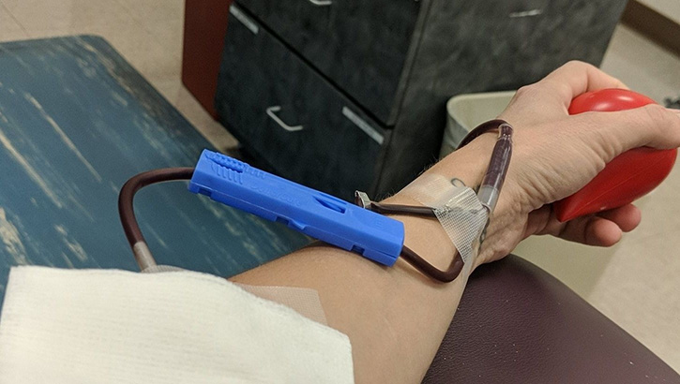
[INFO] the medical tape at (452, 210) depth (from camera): 0.473 m.
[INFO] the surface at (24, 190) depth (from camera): 0.569 m.
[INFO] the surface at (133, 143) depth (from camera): 0.640 m.
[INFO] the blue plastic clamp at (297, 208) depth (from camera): 0.415 m.
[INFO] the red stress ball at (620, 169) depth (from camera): 0.530 m.
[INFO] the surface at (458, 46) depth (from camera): 0.744 m.
